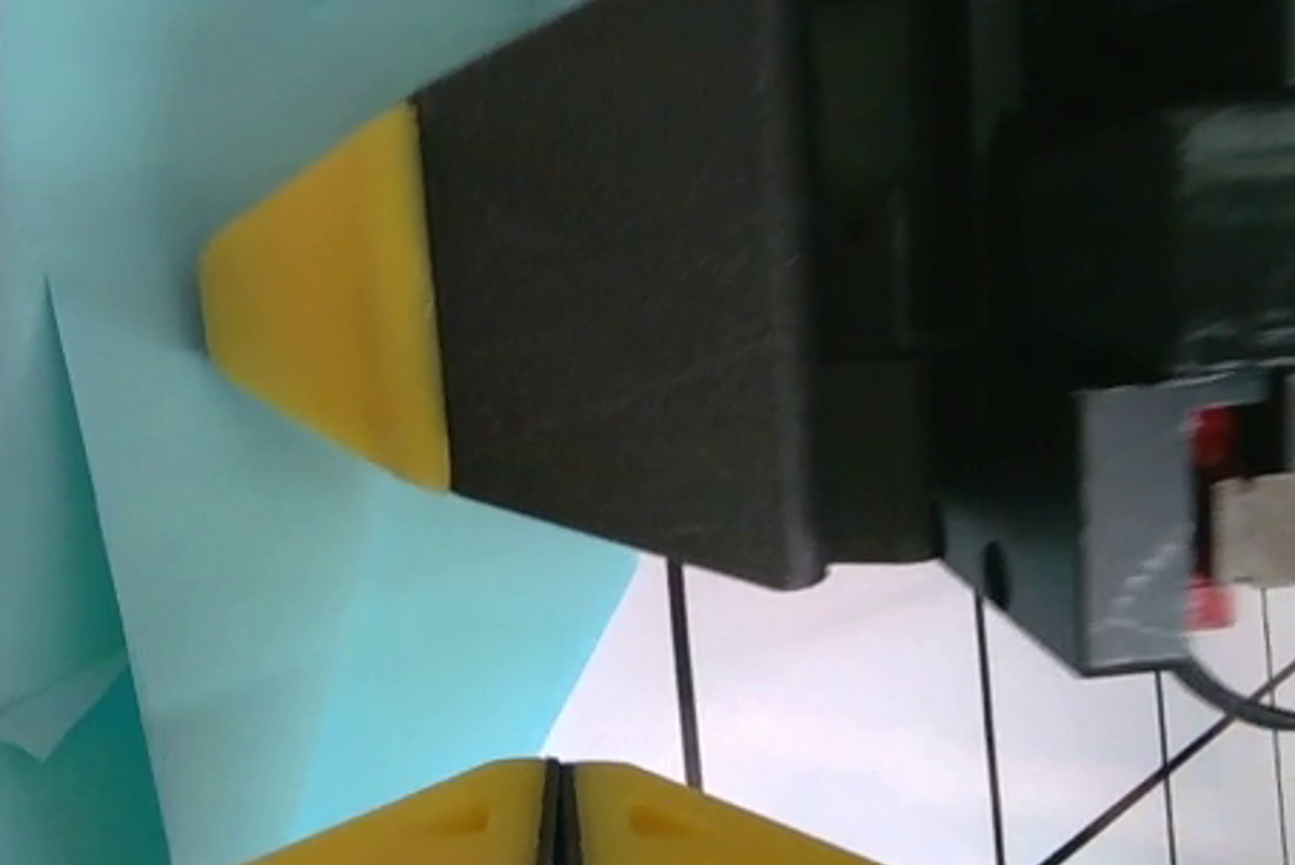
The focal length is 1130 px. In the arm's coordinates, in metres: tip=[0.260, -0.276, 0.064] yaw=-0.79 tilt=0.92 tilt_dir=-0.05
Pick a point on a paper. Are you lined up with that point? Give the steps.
Paper: at (255, 638)
Spot straight below the gripper: (237, 724)
Offset right in the image ≈ 0.002 m
Offset up in the image ≈ 0.011 m
Image right, in the arm's axes = (cos(yaw), sin(yaw)) = (cos(-0.79), sin(-0.79)) = (0.704, -0.710)
Image up, in the arm's axes = (-sin(yaw), cos(yaw)) = (0.710, 0.704)
Move = offset right × image right + offset up × image up = 0.002 × (0.704, -0.710) + 0.011 × (0.710, 0.704) = (0.009, 0.006) m
New position = tip + move = (0.260, -0.276) + (0.009, 0.006) = (0.269, -0.270) m
Distance to move = √(0.009² + 0.006²) = 0.011 m
Lined up (within 0.02 m)? 0.011 < 0.02, so yes
